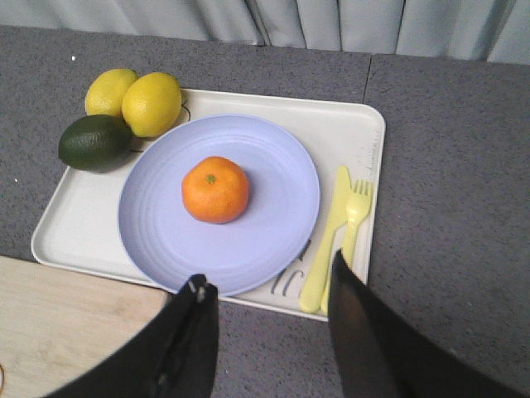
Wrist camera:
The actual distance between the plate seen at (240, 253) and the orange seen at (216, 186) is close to eight centimetres.
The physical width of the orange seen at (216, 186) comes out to seven centimetres.
